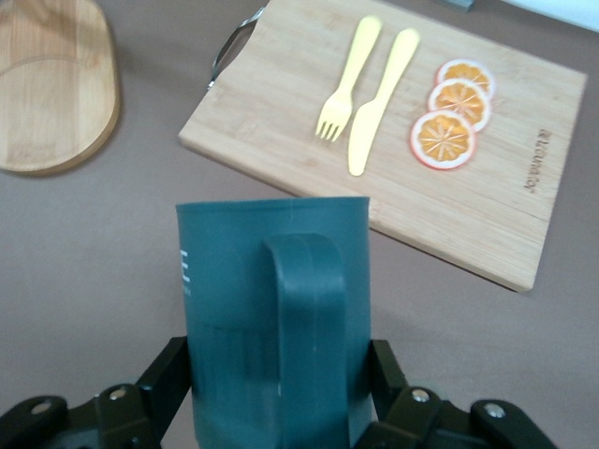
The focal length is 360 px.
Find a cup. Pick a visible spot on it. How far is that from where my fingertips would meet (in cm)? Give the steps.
Where the fingertips would meet: pixel (279, 365), depth ≈ 16.4 cm
Cup: pixel (277, 271), depth ≈ 10.3 cm
Forward = object depth - fingertip depth = 10.3 - 16.4 = -6.1 cm
Right of the fingertips ≈ 0.3 cm
Down from the fingertips ≈ -5.0 cm
Straight-line distance = sqrt(forward^2 + right^2 + down^2) = sqrt((-6.1)^2 + 0.3^2 + (-5.0)^2) = 7.9 cm
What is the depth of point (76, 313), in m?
0.29
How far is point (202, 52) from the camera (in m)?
0.38
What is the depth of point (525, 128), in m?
0.34
